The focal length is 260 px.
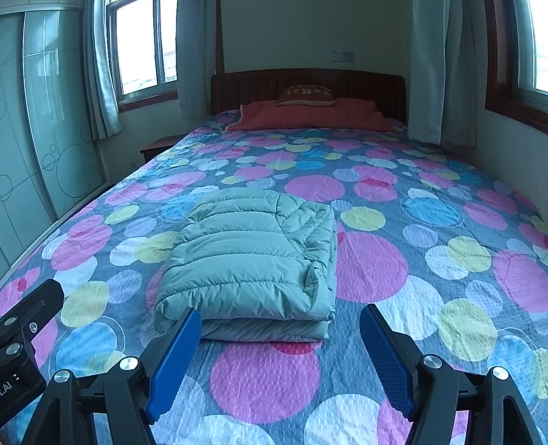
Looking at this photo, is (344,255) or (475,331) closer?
(475,331)

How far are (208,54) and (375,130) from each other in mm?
1335

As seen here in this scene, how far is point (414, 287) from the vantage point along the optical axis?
343mm

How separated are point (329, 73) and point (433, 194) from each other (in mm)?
1441

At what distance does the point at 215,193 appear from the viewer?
1.502 ft

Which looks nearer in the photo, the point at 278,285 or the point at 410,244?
the point at 278,285

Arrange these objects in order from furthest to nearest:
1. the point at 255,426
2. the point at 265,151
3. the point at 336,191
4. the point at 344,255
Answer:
the point at 265,151, the point at 336,191, the point at 344,255, the point at 255,426

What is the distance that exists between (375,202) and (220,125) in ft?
4.380

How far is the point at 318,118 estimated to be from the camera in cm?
140.4

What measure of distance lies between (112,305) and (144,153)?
69.56 inches

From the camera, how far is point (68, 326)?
286mm

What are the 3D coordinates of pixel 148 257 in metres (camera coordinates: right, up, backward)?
(-0.232, -0.061, -0.433)

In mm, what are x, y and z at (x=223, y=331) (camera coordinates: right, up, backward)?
(-59, -125, -275)

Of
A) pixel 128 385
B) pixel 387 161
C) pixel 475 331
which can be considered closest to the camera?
pixel 128 385

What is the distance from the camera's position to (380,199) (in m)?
0.588

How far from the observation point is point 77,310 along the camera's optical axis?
1.041 ft

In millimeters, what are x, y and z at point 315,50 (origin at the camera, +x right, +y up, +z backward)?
(295, 1308, -1622)

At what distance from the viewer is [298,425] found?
0.621 feet

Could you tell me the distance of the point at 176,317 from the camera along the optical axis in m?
0.250

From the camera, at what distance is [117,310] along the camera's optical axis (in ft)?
1.069

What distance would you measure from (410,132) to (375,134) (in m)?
0.332

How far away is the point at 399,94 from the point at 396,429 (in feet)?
6.704

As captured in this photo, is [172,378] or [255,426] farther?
[255,426]
